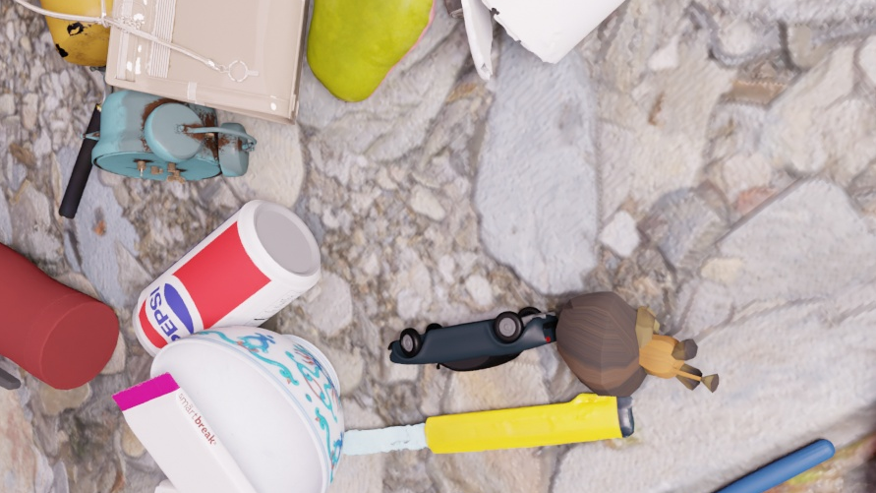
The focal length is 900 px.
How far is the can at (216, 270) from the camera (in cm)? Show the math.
Opposite edges: (150, 354), (306, 224)
Physical size across the line of sight ~ 14.3 cm
Size in the image = sqrt((306 - 150)**2 + (354 - 224)**2) = 203 px
Depth = focal length * physical size / size in the image = 900 * 14.3 / 203 = 63.4 cm
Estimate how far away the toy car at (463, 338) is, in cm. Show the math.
Opposite edges: (390, 358), (556, 328)
Physical size across the line of sight ~ 10.6 cm
Size in the image = sqrt((556 - 390)**2 + (358 - 328)**2) = 169 px
Depth = focal length * physical size / size in the image = 900 * 10.6 / 169 = 56.4 cm
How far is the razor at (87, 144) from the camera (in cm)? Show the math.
Opposite edges: (104, 66), (61, 216)
Physical size across the line of sight ~ 12.2 cm
Size in the image = sqrt((104 - 61)**2 + (216 - 66)**2) = 156 px
Depth = focal length * physical size / size in the image = 900 * 12.2 / 156 = 70.4 cm
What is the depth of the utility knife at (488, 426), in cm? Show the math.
Opposite edges: (342, 446), (631, 411)
Physical size across the line of sight ~ 19.2 cm
Size in the image = sqrt((631 - 342)**2 + (446 - 411)**2) = 291 px
Depth = focal length * physical size / size in the image = 900 * 19.2 / 291 = 59.4 cm
